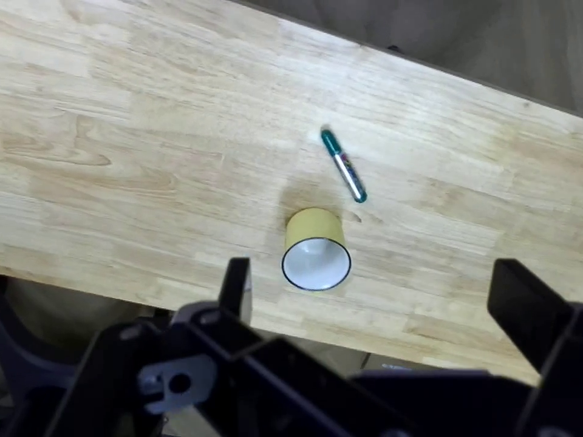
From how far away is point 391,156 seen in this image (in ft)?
2.027

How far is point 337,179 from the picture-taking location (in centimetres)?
63.9

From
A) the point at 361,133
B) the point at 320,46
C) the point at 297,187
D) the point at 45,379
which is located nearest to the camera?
the point at 320,46

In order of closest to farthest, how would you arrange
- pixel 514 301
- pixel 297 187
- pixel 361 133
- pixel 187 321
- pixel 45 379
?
pixel 187 321 → pixel 514 301 → pixel 361 133 → pixel 297 187 → pixel 45 379

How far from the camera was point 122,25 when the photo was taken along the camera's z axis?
1.714 feet

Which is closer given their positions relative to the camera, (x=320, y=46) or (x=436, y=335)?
(x=320, y=46)

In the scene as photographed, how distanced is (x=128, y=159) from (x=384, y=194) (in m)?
0.367

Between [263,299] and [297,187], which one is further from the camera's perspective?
[263,299]

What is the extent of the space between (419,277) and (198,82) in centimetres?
46.4

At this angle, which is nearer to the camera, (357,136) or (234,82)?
(234,82)

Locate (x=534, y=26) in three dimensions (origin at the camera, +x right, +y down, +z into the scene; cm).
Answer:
(63.9, -50.7, 118.0)

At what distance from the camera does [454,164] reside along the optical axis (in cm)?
62.5

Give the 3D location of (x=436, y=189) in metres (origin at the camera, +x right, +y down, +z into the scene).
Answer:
(0.211, -0.043, 0.648)

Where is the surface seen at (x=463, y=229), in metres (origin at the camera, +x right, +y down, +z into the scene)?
(0.265, 0.017, 0.688)

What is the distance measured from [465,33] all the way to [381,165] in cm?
78.0

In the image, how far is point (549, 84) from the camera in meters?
1.259

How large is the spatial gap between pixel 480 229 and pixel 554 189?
0.115m

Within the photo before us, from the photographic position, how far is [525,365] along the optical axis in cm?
86.8

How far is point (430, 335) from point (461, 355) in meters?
0.087

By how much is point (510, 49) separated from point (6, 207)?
123.6 centimetres

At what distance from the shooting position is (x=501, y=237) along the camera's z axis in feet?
2.283

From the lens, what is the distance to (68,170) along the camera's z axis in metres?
0.628

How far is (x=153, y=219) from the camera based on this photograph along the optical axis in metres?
0.676
